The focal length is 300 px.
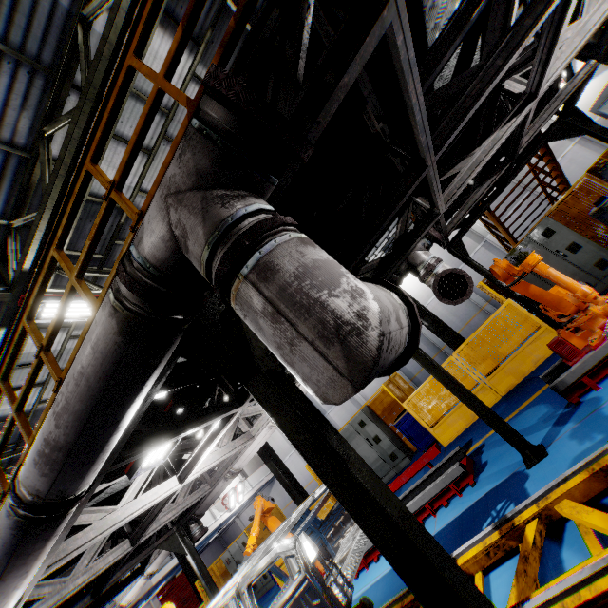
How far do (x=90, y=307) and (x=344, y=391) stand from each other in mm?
2820

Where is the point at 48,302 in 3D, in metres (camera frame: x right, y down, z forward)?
(-5.05, -0.03, 6.02)

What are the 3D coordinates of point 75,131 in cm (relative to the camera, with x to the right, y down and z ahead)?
(-357, -269, 475)

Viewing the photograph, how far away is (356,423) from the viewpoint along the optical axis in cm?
1073

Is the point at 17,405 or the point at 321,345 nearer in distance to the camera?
the point at 321,345

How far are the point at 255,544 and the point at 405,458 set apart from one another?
19.2 feet

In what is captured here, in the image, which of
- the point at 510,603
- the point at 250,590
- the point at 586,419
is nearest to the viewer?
the point at 510,603

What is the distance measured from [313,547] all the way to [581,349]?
510cm

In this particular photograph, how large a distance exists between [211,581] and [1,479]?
606 cm

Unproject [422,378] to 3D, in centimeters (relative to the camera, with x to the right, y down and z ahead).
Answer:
(926, 584, 2381)

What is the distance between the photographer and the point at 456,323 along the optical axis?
22703mm

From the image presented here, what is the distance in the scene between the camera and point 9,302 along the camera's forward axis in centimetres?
590

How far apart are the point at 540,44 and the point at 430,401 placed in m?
7.55

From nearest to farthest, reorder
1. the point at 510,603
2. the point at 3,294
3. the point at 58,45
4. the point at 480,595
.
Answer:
the point at 480,595
the point at 510,603
the point at 58,45
the point at 3,294

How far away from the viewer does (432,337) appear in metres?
23.2

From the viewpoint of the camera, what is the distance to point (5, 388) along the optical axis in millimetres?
3732

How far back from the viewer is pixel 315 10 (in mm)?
2066

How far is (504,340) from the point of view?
7.62 m

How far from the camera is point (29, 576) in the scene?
2738 millimetres

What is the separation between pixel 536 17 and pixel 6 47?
681cm

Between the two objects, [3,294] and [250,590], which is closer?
[250,590]

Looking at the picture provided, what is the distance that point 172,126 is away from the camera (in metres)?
6.85

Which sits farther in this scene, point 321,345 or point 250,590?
point 250,590
